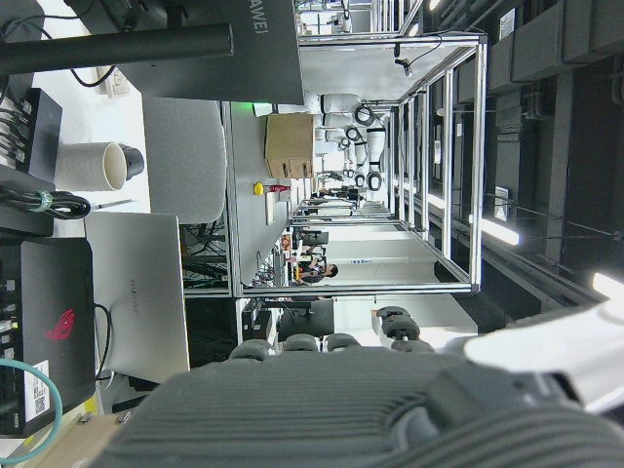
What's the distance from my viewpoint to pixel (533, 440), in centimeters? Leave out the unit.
6.9

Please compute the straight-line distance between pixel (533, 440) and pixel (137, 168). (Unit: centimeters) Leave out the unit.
88.9

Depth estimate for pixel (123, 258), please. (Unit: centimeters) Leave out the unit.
84.8

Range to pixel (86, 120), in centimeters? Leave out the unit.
84.9

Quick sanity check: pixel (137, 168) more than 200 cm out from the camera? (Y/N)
N.

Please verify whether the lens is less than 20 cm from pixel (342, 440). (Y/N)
Y.

